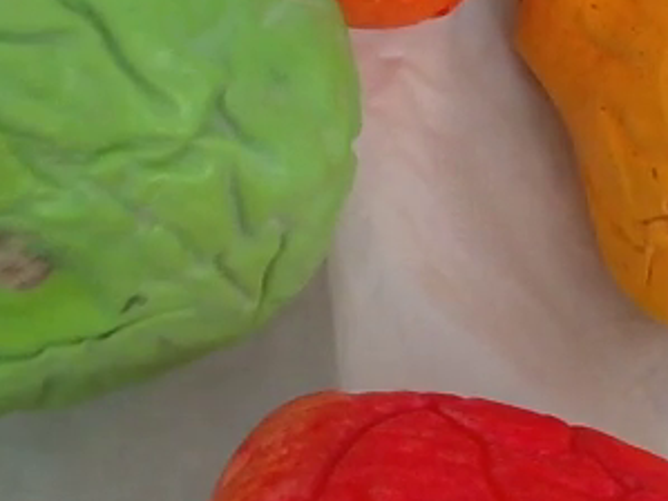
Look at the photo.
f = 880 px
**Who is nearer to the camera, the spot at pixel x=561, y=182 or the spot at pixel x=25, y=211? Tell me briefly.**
The spot at pixel x=25, y=211 is nearer the lens.

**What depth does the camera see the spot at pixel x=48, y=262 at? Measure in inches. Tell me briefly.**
3.4 in from the camera.

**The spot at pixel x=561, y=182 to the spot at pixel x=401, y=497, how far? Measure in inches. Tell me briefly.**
About 3.9 in apart.

